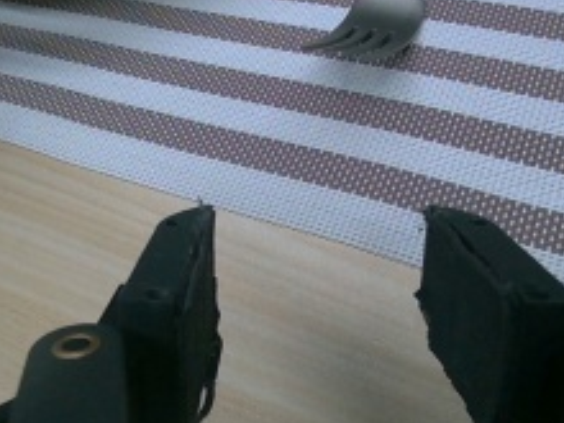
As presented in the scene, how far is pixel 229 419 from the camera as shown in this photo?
0.130 m

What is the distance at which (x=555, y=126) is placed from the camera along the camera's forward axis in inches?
5.93

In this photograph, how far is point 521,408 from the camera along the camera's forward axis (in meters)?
0.072

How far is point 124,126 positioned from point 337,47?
0.072 metres

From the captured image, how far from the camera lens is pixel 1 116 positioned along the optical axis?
0.191m

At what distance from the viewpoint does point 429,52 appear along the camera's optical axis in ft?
0.560

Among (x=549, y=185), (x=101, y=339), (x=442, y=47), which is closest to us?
(x=101, y=339)

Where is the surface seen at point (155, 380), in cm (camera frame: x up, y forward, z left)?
(-2.2, 7.1, 1.6)

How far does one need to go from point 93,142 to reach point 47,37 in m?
0.060

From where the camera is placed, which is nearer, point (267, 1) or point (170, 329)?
point (170, 329)

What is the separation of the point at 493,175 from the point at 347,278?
47 mm

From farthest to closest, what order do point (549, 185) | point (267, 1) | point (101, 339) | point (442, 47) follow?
point (267, 1) → point (442, 47) → point (549, 185) → point (101, 339)

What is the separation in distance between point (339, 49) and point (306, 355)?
0.092 metres

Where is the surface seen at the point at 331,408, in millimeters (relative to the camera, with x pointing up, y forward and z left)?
(-45, 127, -11)

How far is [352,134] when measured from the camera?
0.161m

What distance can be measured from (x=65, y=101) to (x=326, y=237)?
0.105 meters

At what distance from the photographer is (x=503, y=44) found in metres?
0.167

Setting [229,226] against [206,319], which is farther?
[229,226]

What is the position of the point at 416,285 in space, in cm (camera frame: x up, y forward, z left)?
(-1.8, 13.6, -3.3)

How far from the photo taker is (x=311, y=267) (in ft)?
0.473

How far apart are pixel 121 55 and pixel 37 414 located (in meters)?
0.162

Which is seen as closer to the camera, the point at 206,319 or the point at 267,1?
the point at 206,319

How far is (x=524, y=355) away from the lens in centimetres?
6.9
